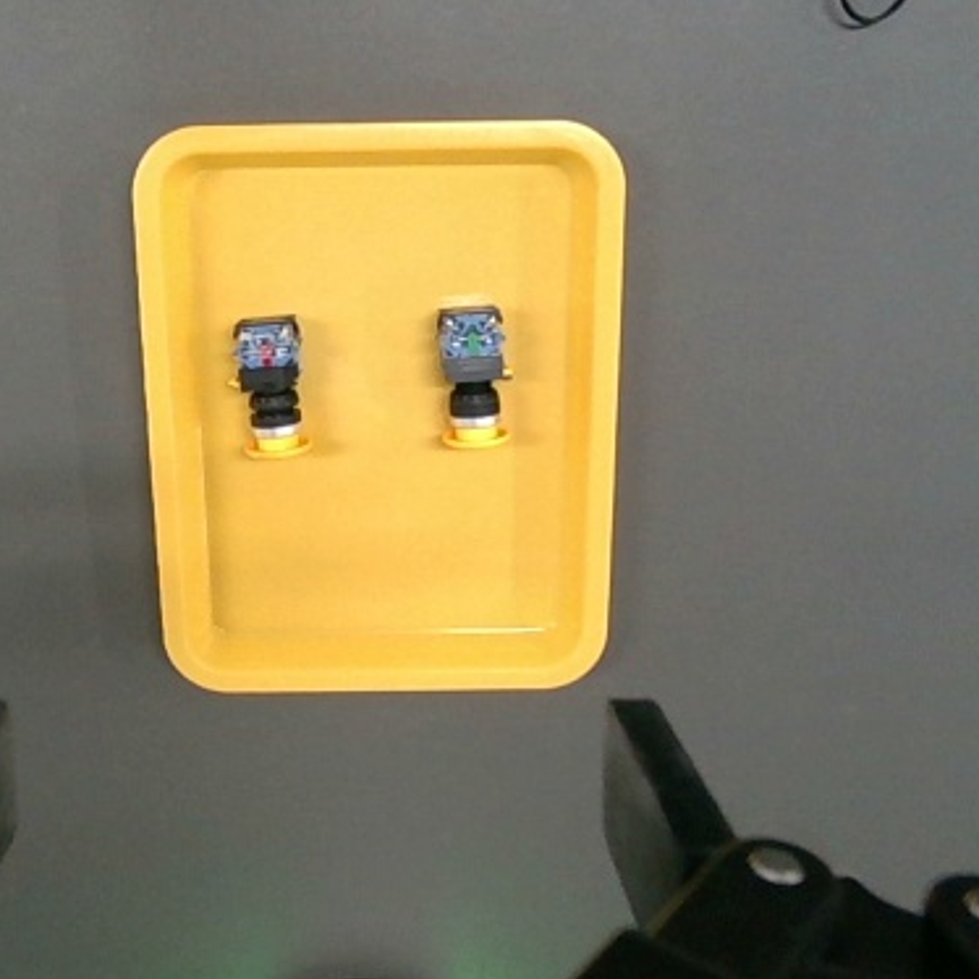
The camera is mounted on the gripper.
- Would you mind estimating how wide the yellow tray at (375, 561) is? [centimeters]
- It measures about 26.2 centimeters.
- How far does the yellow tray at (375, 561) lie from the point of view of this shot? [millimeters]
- Its depth is about 620 millimeters.
